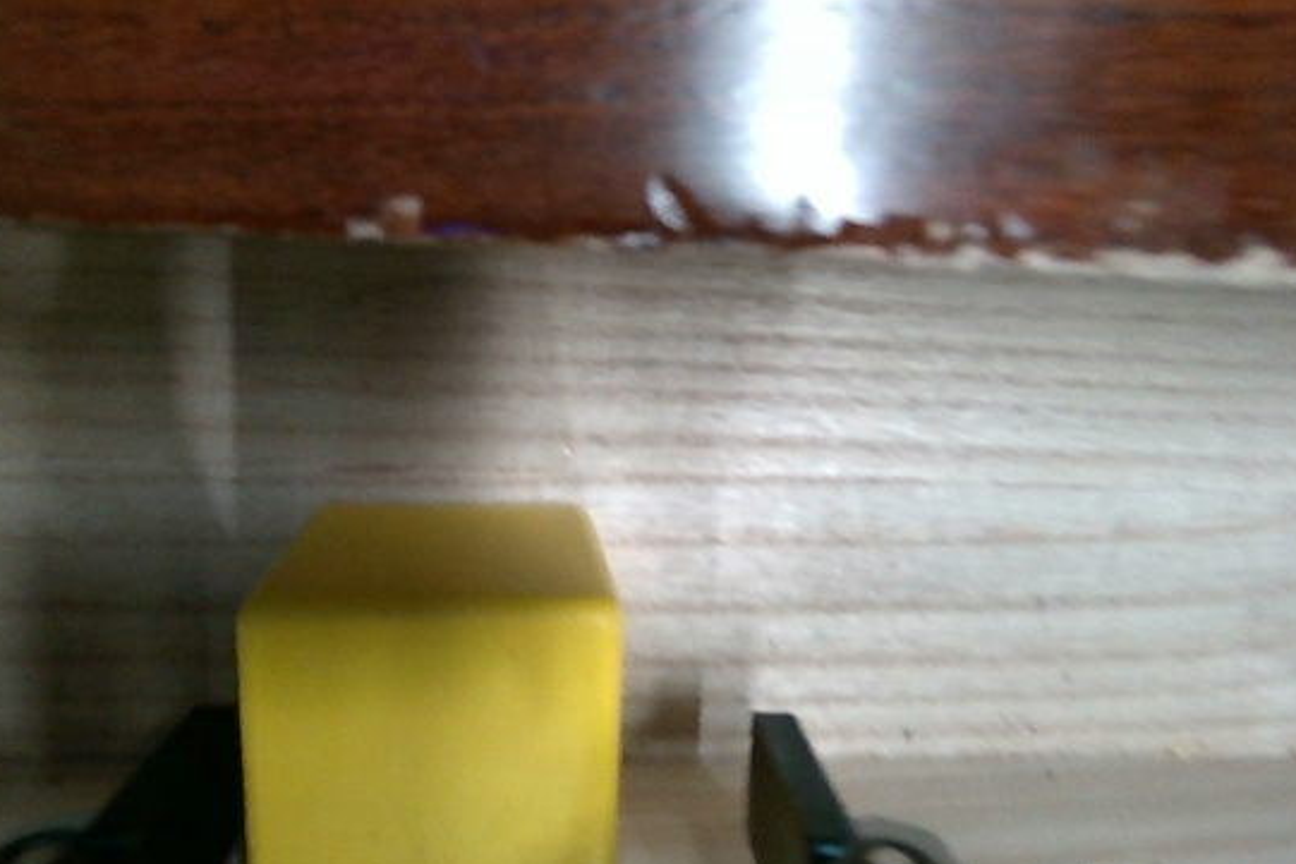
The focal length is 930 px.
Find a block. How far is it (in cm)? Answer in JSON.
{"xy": [432, 649], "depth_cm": 11.7}
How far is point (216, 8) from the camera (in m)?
0.07
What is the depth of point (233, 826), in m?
0.15
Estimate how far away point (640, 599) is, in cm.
17.0
